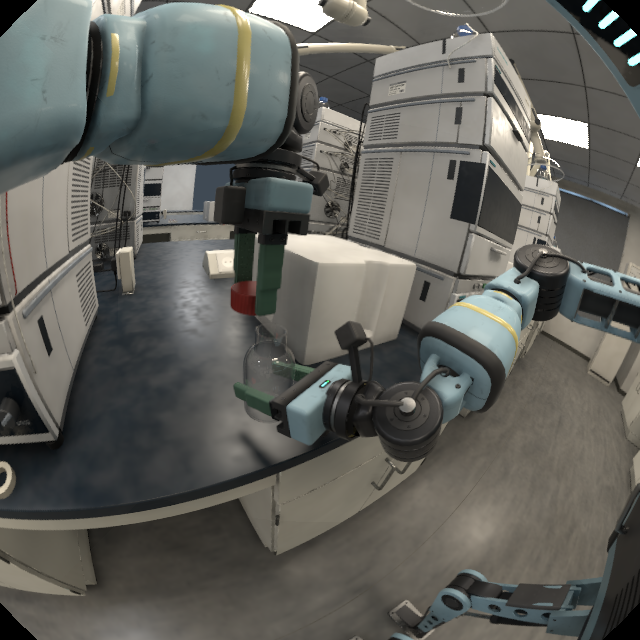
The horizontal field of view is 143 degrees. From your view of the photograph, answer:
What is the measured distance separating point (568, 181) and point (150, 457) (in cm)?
568.2

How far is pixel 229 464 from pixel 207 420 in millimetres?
81

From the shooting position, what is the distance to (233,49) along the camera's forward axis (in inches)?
2.66

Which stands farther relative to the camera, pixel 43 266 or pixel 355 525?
pixel 355 525

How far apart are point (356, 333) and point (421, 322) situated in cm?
47.1

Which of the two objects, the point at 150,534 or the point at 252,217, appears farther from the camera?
the point at 150,534

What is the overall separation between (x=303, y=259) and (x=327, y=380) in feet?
0.742

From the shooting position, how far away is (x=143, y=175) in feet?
3.457

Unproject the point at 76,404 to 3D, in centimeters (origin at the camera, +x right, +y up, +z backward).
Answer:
(-38.6, -13.4, -26.1)

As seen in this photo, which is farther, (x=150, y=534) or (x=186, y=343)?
(x=150, y=534)

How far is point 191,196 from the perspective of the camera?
17.527ft

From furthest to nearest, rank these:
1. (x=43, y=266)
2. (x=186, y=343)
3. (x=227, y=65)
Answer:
(x=186, y=343) → (x=43, y=266) → (x=227, y=65)

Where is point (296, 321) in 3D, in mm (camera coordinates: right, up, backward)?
(-44, -3, -479)

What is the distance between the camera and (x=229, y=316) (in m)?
0.624

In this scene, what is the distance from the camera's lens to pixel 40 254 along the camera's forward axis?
0.191 m

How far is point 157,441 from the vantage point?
26.6 cm

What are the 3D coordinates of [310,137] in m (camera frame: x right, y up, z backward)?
(-0.057, 1.092, -1.271)

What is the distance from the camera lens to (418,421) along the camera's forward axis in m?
0.205

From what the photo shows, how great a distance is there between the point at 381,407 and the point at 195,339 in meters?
0.425

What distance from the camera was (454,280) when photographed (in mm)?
566

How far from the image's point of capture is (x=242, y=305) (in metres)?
0.258

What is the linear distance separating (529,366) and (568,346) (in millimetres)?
2059

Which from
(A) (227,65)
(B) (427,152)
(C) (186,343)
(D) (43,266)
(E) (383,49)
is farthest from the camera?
(E) (383,49)
